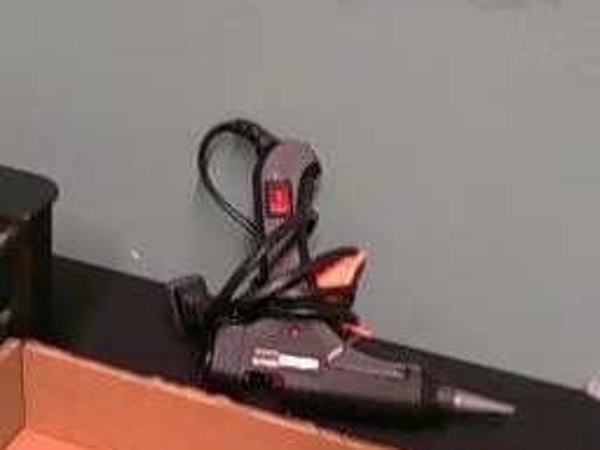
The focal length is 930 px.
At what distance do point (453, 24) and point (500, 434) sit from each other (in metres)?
0.164

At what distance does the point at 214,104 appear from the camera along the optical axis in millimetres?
397

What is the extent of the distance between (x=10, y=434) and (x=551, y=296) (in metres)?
0.224

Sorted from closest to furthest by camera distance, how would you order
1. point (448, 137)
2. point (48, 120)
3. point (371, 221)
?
point (448, 137), point (371, 221), point (48, 120)

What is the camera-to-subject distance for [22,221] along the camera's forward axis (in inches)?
12.44

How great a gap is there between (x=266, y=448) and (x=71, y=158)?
0.616 ft

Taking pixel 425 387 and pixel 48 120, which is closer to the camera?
pixel 425 387

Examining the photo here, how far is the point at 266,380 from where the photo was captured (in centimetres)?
36.6

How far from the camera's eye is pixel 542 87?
35.2cm

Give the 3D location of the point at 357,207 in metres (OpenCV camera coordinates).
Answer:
(0.024, -0.007, 0.397)

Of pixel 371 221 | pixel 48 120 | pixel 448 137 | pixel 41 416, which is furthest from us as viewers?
pixel 48 120

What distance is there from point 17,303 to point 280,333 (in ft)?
0.335

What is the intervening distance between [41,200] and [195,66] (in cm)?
10.1

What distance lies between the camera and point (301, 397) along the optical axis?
0.367 metres

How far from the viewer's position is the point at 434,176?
1.250ft

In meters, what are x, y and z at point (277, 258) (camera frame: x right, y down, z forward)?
(-0.009, 0.014, 0.370)

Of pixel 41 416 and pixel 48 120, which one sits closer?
pixel 41 416

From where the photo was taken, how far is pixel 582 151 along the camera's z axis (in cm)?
35.8

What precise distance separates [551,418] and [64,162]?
0.249 m

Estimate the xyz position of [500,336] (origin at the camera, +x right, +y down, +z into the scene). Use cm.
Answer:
(8.7, 4.9, 40.5)

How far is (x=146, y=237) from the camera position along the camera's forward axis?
1.443ft

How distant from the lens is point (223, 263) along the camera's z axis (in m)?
0.432
